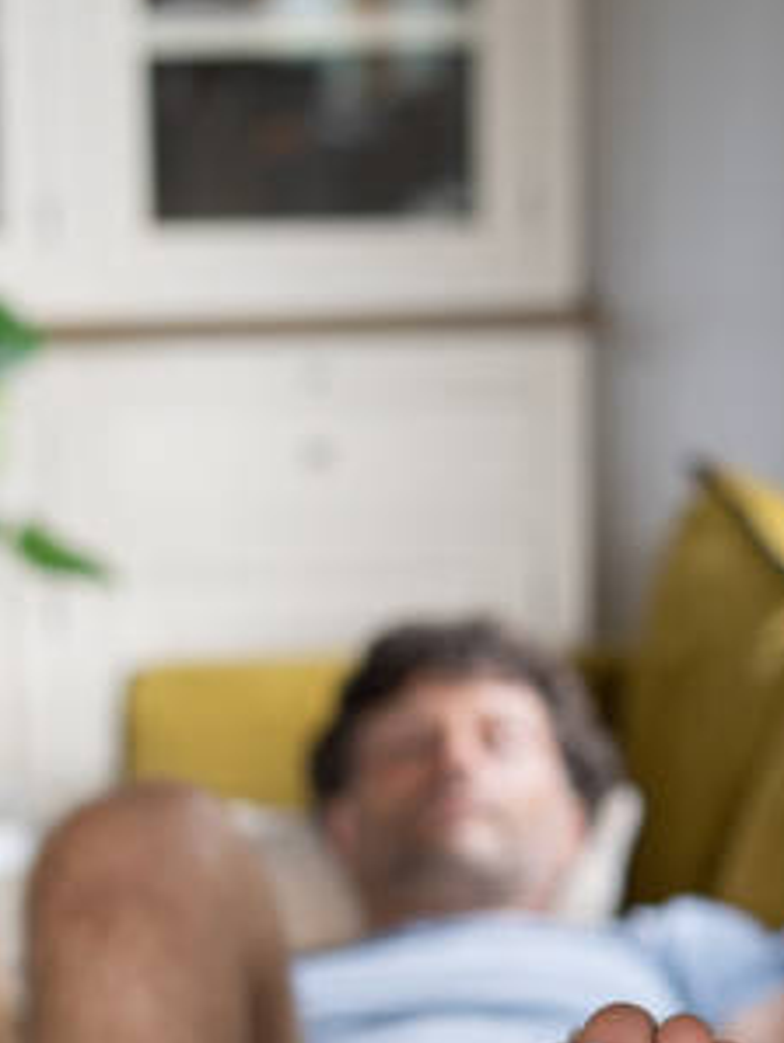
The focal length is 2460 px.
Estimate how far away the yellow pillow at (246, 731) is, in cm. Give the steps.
Endpoints: (121, 717), (327, 717)
Actual span ≈ 21.5 cm
Span in the image = 327 − 121 = 206 px
Depth = focal length × actual span ÷ span in the image = 2460 × 21.5 ÷ 206 = 256.7 cm
